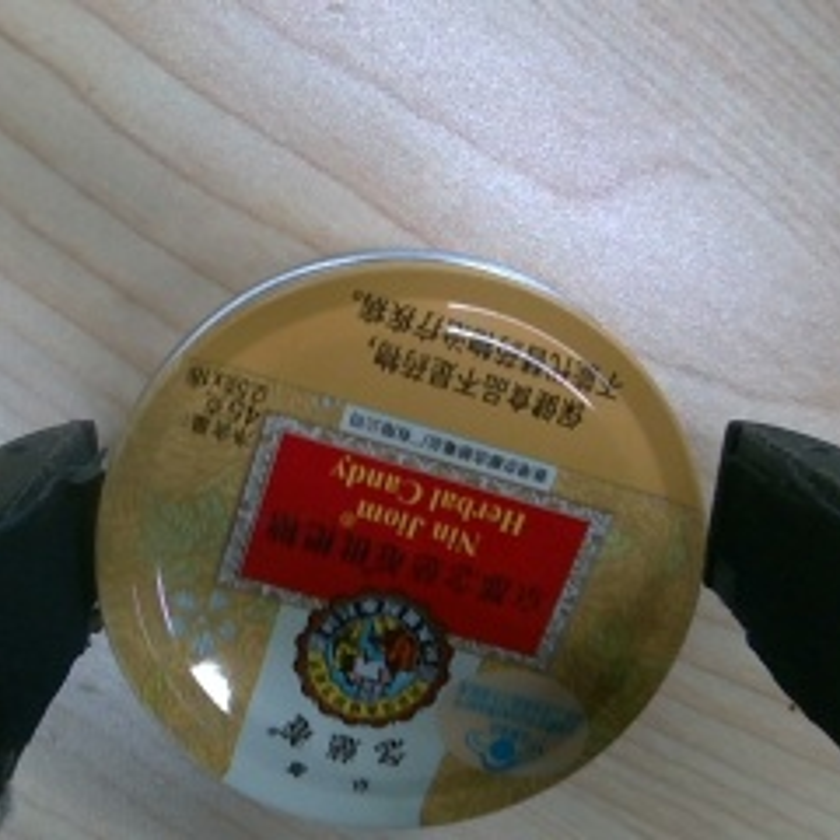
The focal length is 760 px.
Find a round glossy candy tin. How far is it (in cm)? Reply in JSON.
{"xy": [400, 551], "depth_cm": 8.5}
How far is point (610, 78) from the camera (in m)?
0.096
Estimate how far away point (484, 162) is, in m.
0.097
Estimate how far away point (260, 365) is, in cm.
7.0
